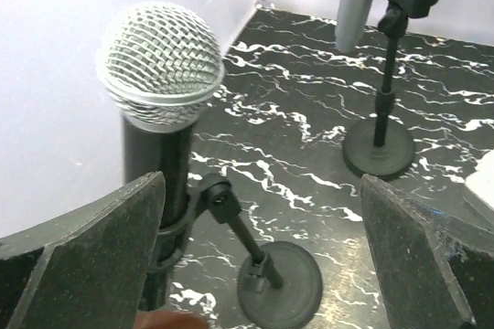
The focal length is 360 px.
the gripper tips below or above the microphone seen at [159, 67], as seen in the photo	Below.
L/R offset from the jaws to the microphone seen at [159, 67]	4 cm left.
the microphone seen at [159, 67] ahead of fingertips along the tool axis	3 cm.
